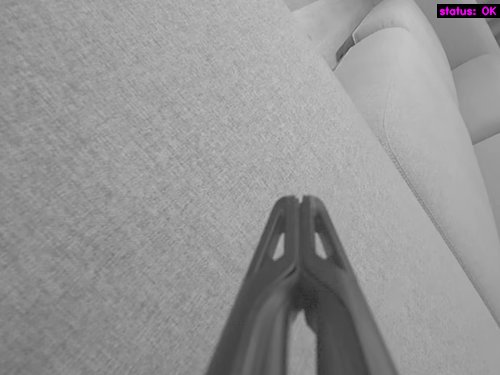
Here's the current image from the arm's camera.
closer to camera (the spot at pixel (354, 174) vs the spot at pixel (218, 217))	spot at pixel (218, 217)
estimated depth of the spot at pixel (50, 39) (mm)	157
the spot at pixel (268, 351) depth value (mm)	65
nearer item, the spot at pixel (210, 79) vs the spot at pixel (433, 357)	spot at pixel (210, 79)
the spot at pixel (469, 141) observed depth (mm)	1221
